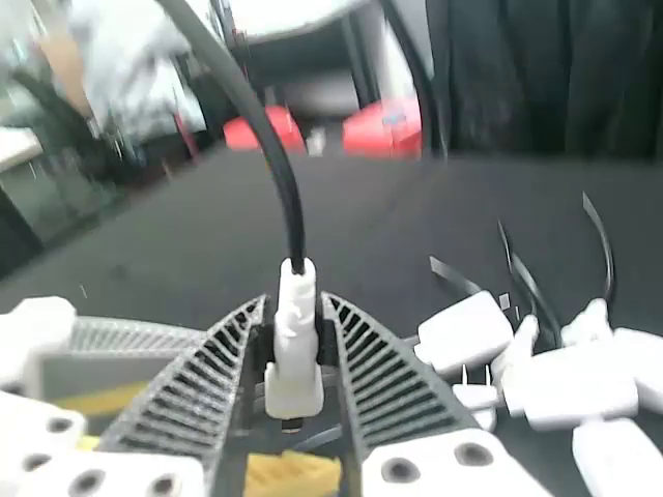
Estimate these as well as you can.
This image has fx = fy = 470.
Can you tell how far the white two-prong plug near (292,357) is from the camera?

Roughly 4.8 inches.

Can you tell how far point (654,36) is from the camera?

Roughly 19.3 inches.

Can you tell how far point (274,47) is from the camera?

Roughly 67.4 inches.

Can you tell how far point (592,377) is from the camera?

Roughly 9.2 inches.

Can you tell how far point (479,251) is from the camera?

Roughly 15.0 inches.

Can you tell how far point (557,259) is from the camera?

Roughly 13.6 inches.

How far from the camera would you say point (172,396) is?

Roughly 3.6 inches.

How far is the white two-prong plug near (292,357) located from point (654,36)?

Roughly 22.2 inches.

